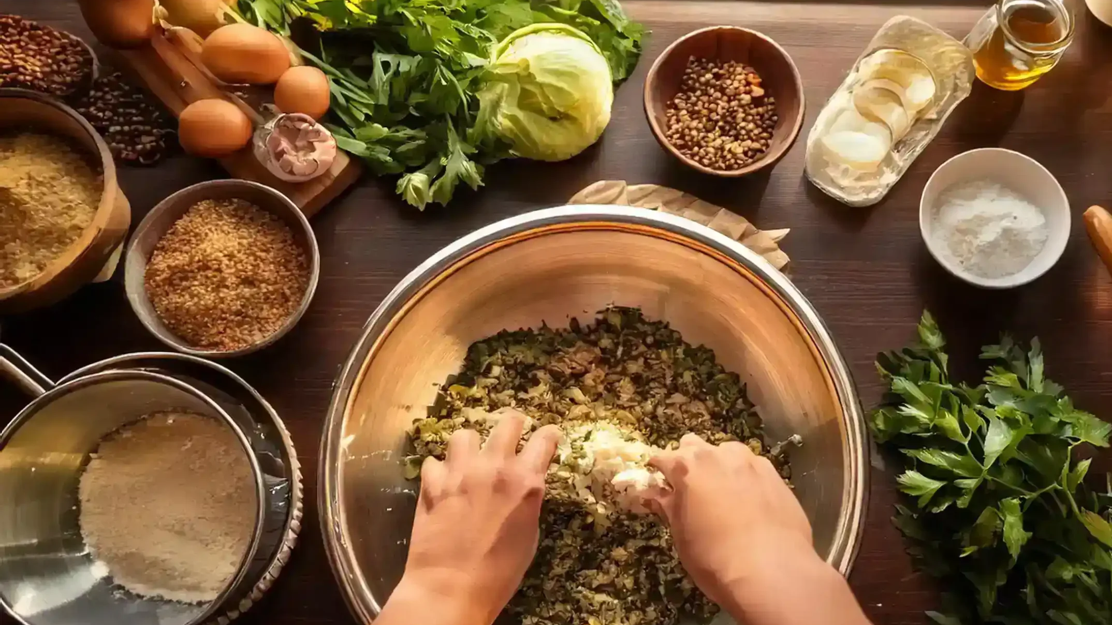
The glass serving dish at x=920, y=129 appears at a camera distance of 723 millimeters.
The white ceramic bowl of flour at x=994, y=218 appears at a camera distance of 696 millimeters.
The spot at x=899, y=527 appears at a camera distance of 668 millimeters.
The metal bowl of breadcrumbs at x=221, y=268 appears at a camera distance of 660 millimeters.
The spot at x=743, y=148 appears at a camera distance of 707 millimeters.
